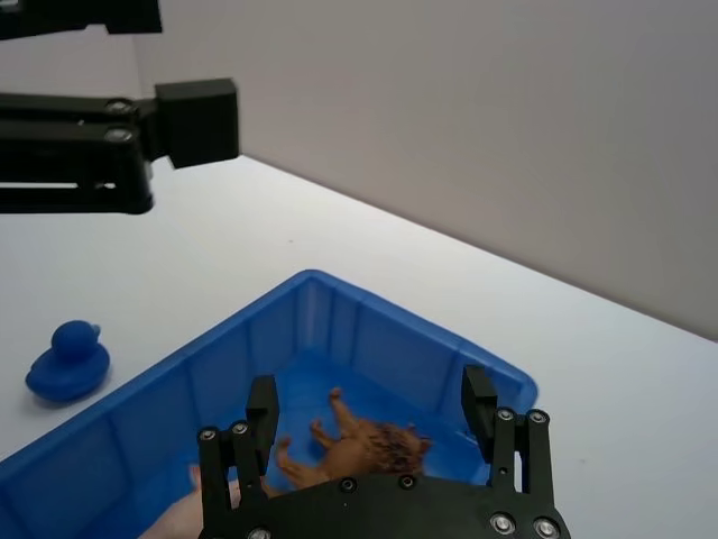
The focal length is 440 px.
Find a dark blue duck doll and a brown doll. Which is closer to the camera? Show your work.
Dark blue duck doll: at (67, 362), depth ≈ 29.6 cm
Brown doll: at (361, 447), depth ≈ 25.7 cm
Depths: 25.7 < 29.6
Closer to the camera: brown doll
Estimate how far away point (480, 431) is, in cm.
15.1
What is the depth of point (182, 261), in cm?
44.5
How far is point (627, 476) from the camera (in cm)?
29.5
